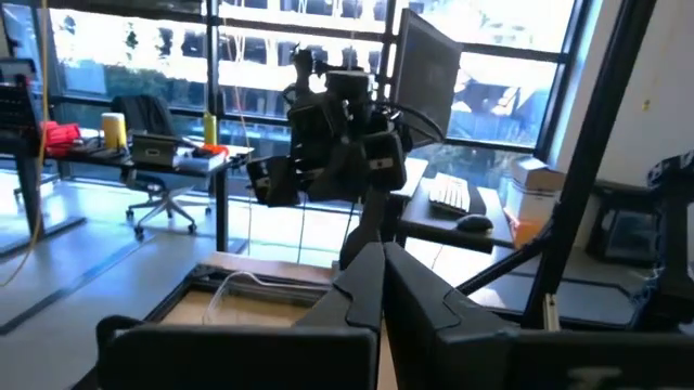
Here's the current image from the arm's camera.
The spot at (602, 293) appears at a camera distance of 280cm.
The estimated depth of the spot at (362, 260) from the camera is 9cm.
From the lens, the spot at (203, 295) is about 76cm away.
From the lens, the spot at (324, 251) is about 280cm away.
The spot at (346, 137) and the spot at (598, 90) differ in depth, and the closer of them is the spot at (346, 137).
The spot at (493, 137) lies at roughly 350cm from the camera.
